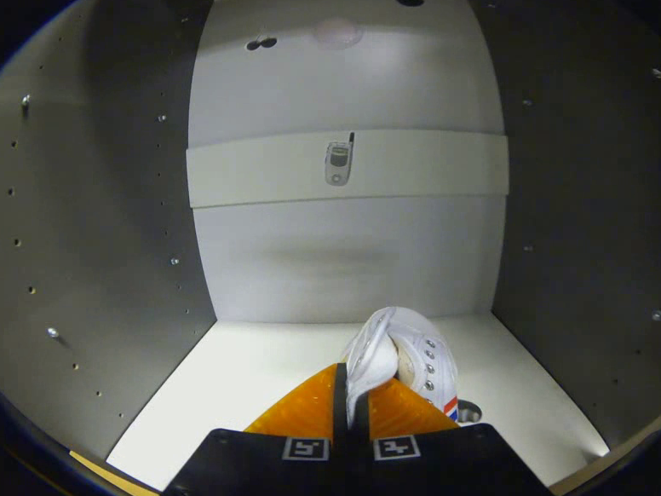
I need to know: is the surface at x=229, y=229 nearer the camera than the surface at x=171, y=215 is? nope
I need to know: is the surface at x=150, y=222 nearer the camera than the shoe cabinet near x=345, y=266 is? yep
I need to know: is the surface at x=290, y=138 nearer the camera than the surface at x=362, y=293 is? yep
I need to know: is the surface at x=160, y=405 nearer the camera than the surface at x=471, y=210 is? yep
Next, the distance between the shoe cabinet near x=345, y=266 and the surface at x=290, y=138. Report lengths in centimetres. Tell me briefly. About 15.4 centimetres apart.
